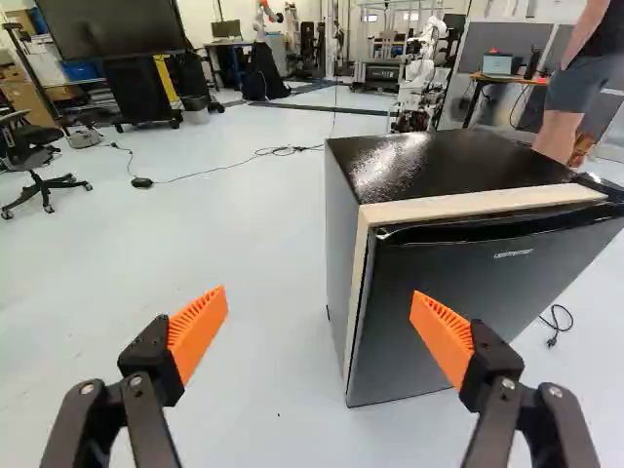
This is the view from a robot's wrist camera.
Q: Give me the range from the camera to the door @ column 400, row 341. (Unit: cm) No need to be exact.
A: 53
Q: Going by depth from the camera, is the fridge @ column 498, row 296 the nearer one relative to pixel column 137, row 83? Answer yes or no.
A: yes
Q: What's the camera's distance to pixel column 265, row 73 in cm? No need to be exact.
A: 458
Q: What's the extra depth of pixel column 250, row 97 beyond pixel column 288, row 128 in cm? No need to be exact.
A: 147
